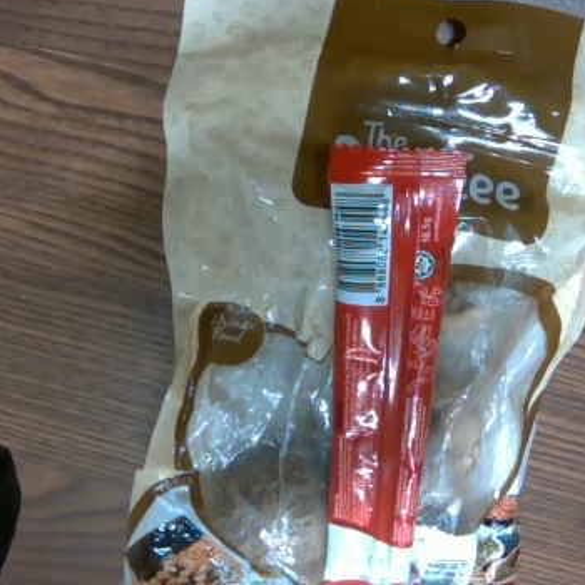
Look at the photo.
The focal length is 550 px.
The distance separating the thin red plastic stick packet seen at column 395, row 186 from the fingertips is 0.076 m.
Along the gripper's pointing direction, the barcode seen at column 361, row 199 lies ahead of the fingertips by 0.063 m.
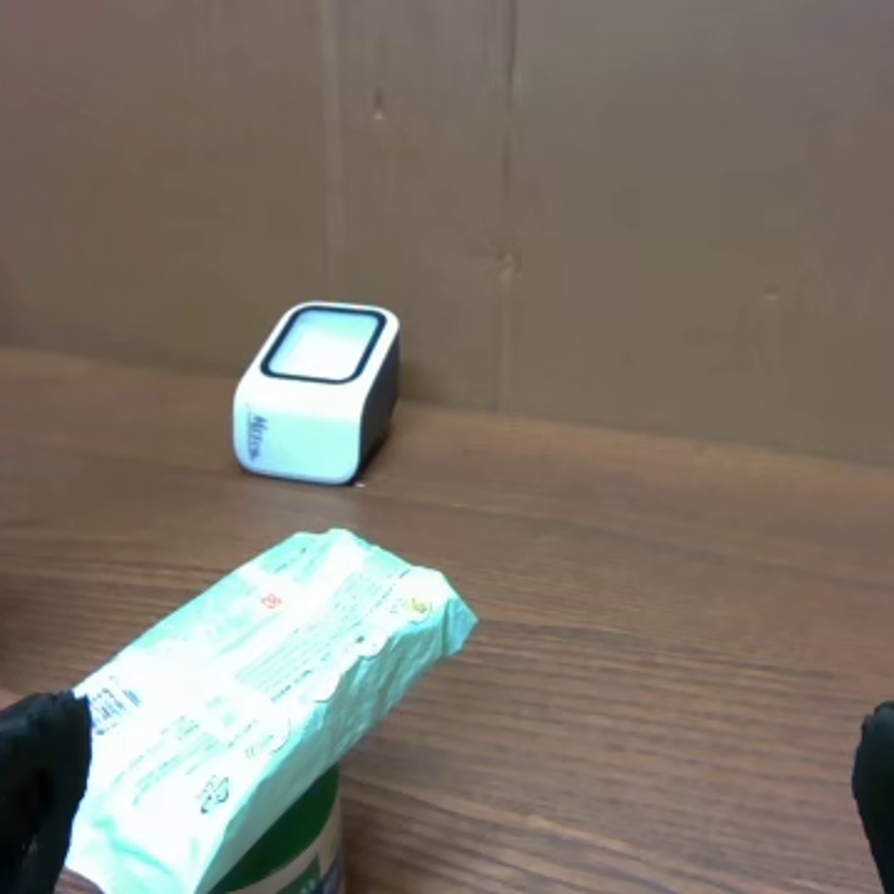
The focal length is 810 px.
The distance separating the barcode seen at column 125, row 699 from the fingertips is 0.138 m.
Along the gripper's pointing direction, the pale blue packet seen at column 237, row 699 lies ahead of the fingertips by 0.083 m.
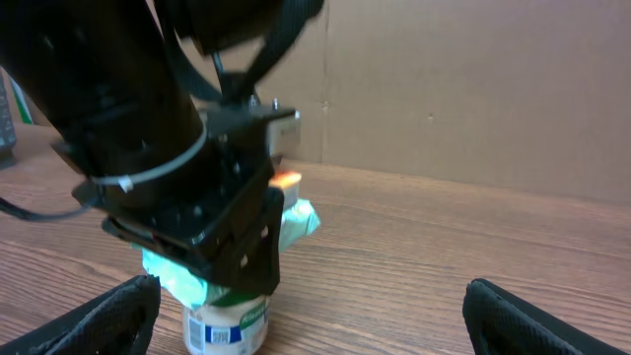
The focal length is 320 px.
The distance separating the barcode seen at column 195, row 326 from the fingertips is 0.160 m.
